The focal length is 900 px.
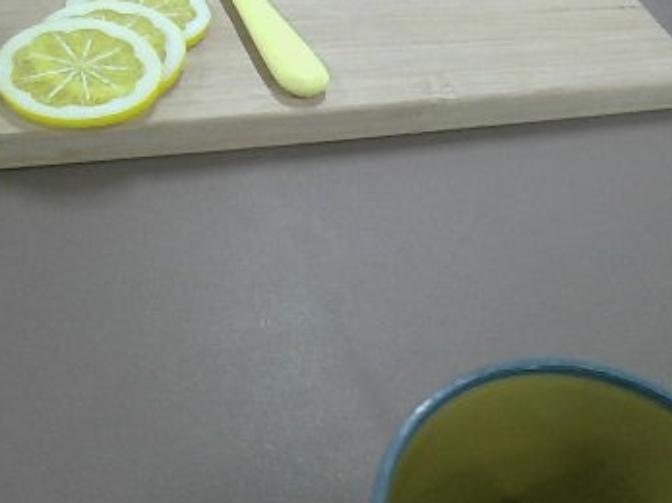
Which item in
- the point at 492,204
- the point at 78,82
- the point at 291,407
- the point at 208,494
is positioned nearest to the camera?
the point at 208,494

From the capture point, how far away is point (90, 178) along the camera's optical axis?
345 mm

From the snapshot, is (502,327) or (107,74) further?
(107,74)

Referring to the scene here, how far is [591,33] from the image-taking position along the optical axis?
1.459 ft

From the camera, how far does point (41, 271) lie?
311mm

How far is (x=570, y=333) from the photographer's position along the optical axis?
32.3 cm

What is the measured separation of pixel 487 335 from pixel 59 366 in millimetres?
143

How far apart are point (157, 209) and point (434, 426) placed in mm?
184

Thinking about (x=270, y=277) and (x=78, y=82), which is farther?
(x=78, y=82)

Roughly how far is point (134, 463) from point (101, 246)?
8.9 centimetres

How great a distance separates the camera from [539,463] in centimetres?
20.6

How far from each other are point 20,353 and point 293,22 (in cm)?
19.8

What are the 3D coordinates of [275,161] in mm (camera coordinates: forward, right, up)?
(367, -24, 36)

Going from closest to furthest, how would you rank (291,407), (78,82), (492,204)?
(291,407), (78,82), (492,204)

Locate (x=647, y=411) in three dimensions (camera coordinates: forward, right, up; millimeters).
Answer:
(185, 66, -34)

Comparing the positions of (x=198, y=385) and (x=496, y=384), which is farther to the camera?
(x=198, y=385)

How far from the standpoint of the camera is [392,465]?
165 mm

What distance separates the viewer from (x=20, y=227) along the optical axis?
0.324 m

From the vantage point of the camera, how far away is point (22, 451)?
261 mm

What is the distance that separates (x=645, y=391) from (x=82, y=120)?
228mm

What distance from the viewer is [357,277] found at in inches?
12.92

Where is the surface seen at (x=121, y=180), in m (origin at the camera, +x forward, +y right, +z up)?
(0.348, -0.080, 0.026)

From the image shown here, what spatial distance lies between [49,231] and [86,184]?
27 mm
